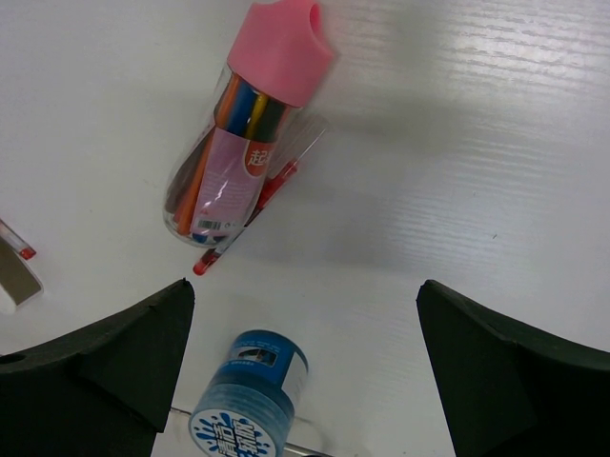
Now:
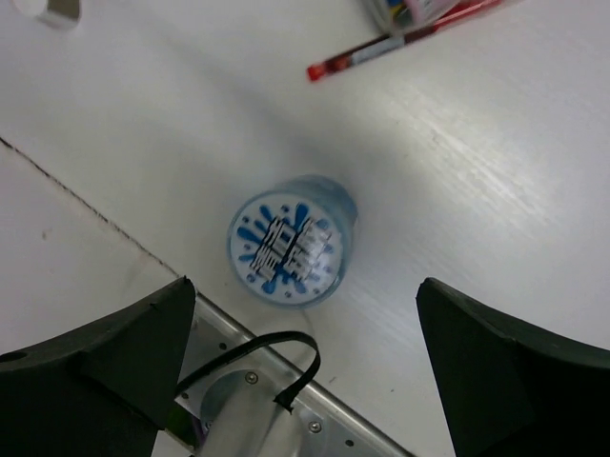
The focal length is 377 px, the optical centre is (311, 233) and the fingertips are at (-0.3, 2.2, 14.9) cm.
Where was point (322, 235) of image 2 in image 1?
[248, 427]
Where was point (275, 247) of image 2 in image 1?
[226, 438]
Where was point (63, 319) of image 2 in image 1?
out of view
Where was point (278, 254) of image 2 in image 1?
[231, 442]
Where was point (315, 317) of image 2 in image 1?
[316, 419]
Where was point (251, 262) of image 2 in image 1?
[218, 450]
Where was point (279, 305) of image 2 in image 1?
out of view
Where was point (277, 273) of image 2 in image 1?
[238, 453]
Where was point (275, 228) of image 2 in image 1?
[218, 429]
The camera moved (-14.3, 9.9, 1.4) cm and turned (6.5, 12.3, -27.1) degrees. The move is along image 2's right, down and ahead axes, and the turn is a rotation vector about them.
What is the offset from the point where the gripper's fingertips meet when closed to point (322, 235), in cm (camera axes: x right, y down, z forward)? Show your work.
Same point in image 1: (248, 427)
Lens distortion: small
Corrected for the turn = (248, 427) rotated by (-6.5, -12.3, 27.1) degrees = (47, 424)
Parallax in x = 47 − 322 = -275 px
Pixels from centre = 47 − 311 = -264 px
Depth = (focal length × move right − pixels from centre × move ahead) ÷ parallax = (377 × (-14.3) − (-264) × 1.4) ÷ (-275) = (-5391.1 − (-369.6)) ÷ (-275) = -5021.5 ÷ (-275) = 18.3 cm
Right of the camera = (x − centre x) × depth ÷ focal length = (322 − 311) × 18.3 ÷ 377 = 0.5 cm
Down from the camera = (y − centre y) × depth ÷ focal length = (235 − 233) × 18.3 ÷ 377 = 0.1 cm
From the fingertips = (right, down, depth) − fingertips = (0.5, 0.1, 18.3) − (-0.3, 2.2, 14.9) = (0.8, -2.1, 3.4) cm
Would the fingertips close on that exact spot? no
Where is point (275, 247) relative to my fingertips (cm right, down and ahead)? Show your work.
Same point in image 1: (226, 438)
Lens distortion: small
Corrected for the turn = (226, 438) rotated by (-6.5, -12.3, 27.1) degrees = (14, 427)
Parallax in x = 14 − 275 = -261 px
Pixels from centre = 14 − 311 = -297 px
Depth = (focal length × move right − pixels from centre × move ahead) ÷ parallax = (377 × (-14.3) − (-297) × 1.4) ÷ (-261) = (-5391.1 − (-415.8)) ÷ (-261) = -4975.3 ÷ (-261) = 19.1 cm
Right of the camera = (x − centre x) × depth ÷ focal length = (275 − 311) × 19.1 ÷ 377 = -1.8 cm
Down from the camera = (y − centre y) × depth ÷ focal length = (247 − 233) × 19.1 ÷ 377 = 0.7 cm
From the fingertips = (right, down, depth) − fingertips = (-1.8, 0.7, 19.1) − (-0.3, 2.2, 14.9) = (-1.5, -1.5, 4.2) cm
Would the fingertips close on that exact spot? no
